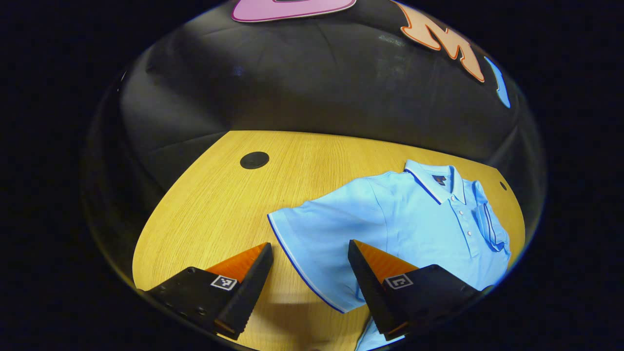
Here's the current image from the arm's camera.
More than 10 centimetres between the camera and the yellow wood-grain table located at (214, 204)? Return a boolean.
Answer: true
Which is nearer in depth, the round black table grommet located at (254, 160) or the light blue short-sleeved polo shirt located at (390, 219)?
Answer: the light blue short-sleeved polo shirt
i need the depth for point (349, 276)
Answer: approximately 4.7 inches
